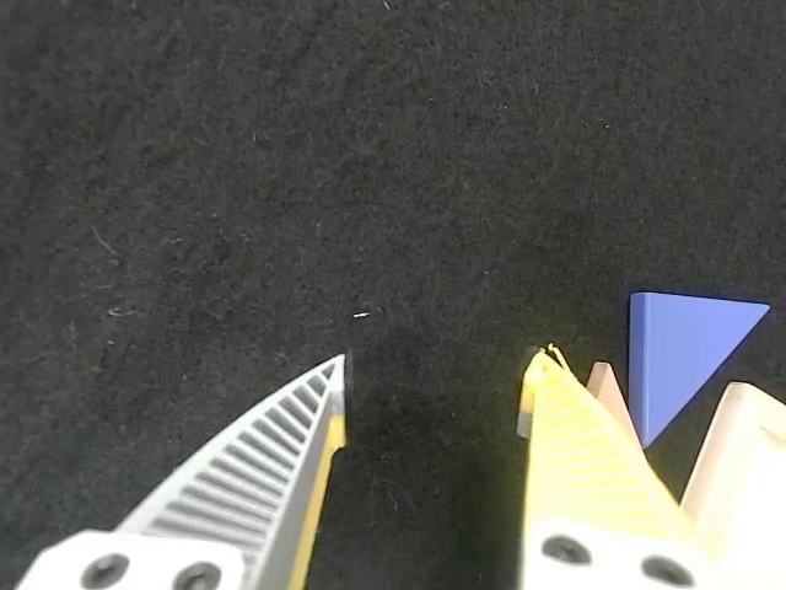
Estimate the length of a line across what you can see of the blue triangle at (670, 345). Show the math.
True size ≈ 3.2 cm
Edge pixels: (629, 309), (709, 379)
Size in pixels = √((709 - 629)² + (379 - 309)²) = 106 px
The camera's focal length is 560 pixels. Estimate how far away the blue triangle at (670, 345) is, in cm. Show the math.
Distance from the camera = focal length × true size / size in pixels = 560 × 3.2 / 106 = 16.9 cm
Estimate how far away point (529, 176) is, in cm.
17.3
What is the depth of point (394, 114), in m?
0.166
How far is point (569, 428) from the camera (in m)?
0.109
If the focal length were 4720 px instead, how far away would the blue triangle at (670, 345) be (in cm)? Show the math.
Distance from the camera = focal length × true size / size in pixels = 4720 × 3.2 / 106 = 142.5 cm
